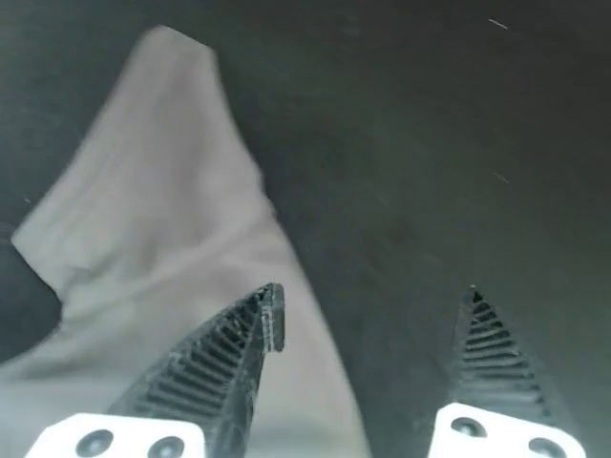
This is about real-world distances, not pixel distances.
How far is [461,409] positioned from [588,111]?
0.611 ft

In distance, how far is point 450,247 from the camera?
20.2 cm

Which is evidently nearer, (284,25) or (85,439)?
(85,439)

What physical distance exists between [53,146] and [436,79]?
19.3 cm

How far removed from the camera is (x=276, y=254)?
0.206 meters

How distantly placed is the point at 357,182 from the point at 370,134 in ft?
0.081

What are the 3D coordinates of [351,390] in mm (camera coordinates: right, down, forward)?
(24, 77, 199)

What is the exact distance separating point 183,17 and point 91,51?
51 millimetres

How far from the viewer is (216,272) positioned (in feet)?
0.676

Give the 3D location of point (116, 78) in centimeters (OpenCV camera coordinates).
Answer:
(-9.3, -7.3, 22.1)

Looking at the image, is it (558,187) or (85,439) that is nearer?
(85,439)

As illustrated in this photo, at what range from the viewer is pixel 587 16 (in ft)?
0.679

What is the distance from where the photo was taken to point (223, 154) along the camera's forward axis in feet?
0.690

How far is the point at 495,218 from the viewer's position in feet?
0.663

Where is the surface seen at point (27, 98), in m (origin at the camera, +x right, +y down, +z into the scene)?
(-0.141, -0.064, 0.224)

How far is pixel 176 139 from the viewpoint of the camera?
0.217 meters

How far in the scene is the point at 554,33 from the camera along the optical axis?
208mm

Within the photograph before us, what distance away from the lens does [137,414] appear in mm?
82

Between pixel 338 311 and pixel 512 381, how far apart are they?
0.382 ft

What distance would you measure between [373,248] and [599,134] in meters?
0.118
